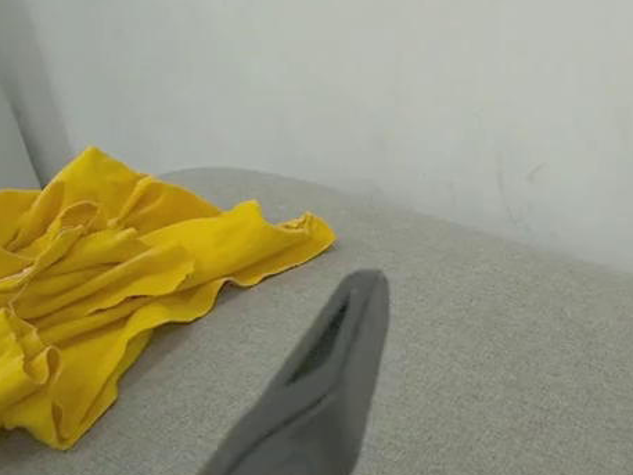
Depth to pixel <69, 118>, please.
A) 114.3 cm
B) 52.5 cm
A
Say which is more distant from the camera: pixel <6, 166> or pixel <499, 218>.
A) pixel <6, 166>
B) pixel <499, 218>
A
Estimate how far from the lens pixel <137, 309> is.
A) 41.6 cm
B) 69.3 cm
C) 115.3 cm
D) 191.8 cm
A
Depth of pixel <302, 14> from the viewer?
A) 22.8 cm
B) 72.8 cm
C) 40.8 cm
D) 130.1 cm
B
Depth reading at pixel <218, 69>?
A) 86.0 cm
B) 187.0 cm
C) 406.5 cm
A
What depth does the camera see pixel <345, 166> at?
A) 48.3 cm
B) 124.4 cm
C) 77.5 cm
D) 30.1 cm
C
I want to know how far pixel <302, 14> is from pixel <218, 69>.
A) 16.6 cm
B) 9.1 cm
A
